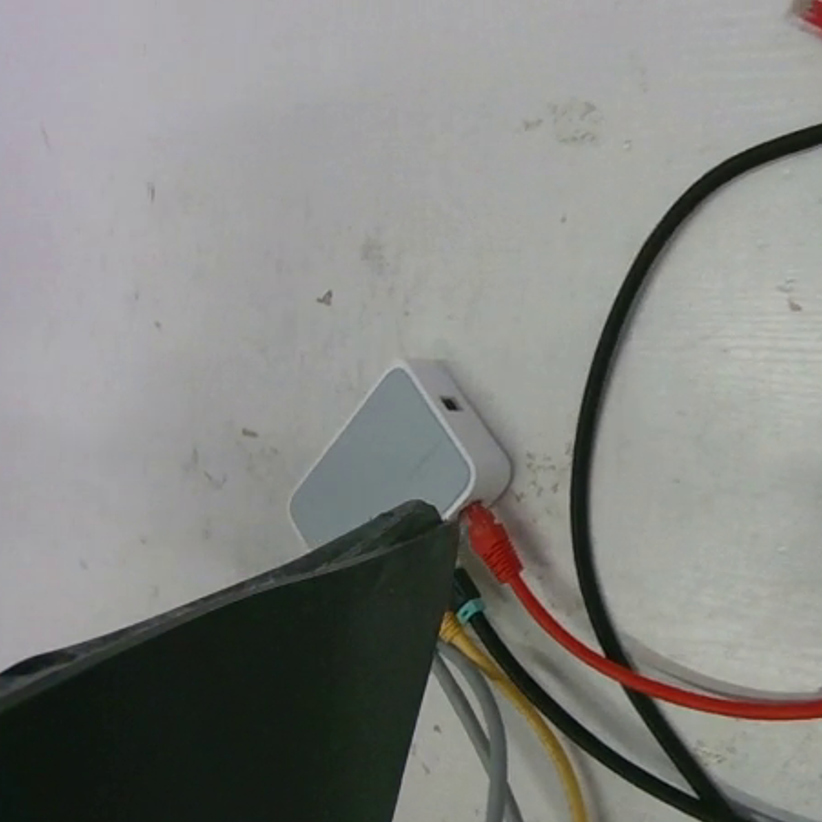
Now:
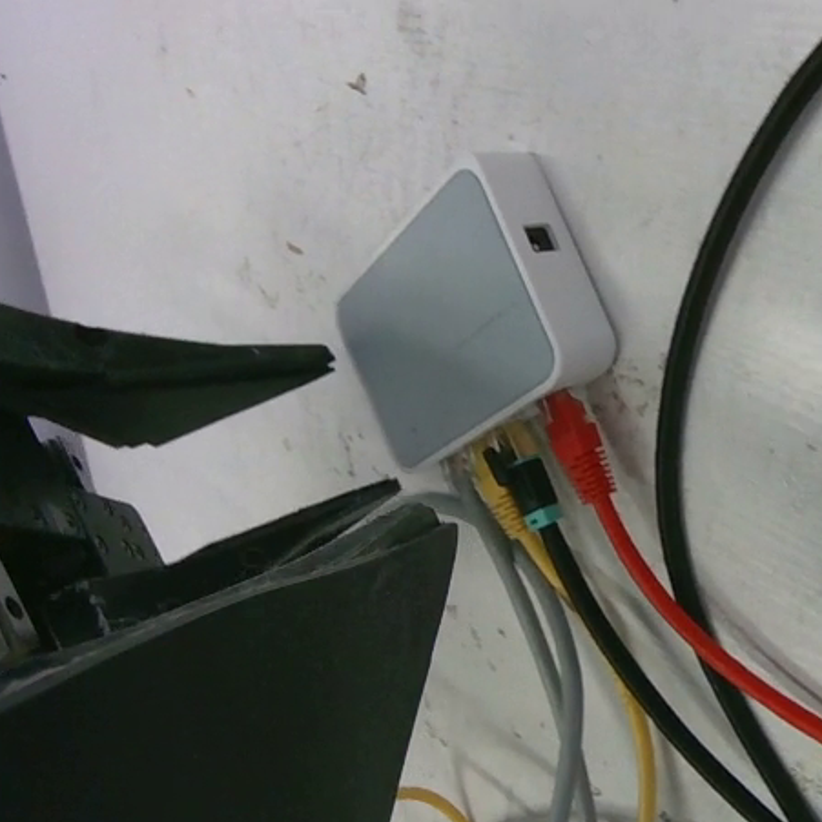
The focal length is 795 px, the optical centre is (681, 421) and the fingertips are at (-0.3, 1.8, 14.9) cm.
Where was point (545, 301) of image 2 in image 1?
[460, 437]
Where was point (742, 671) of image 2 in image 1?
[652, 683]
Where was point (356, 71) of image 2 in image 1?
[324, 290]
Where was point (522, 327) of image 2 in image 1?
[444, 459]
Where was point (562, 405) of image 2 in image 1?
[477, 513]
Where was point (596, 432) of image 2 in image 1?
[504, 531]
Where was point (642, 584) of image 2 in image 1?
[554, 634]
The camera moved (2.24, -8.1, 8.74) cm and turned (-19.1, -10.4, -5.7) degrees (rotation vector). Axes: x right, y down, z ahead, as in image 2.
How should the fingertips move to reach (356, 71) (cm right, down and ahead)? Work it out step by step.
Same point in image 1: (324, 290)
Lens distortion: small
With the camera's turn undone = (324, 290) rotated by (19.1, 10.4, 5.7) degrees = (483, -23)
Disparity in x = 483 - 356 = 127 px
Pixels from centre = 483 - 681 = -198 px
Depth = (focal length * move right - pixels from centre * move ahead) / disparity = (795 * 2.24 - (-198) * 8.74) / 127 = (1780.8 - (-1730.52)) / 127 = 3511.32 / 127 = 27.6 cm
Right of the camera ≈ -11.4 cm
Down from the camera ≈ -12.3 cm
Offset = (right, down, depth) - fingertips = (-11.4, -12.3, 27.6) - (-0.3, 1.8, 14.9) = (-11.1, -14.1, 12.7) cm
Between the fingers? no
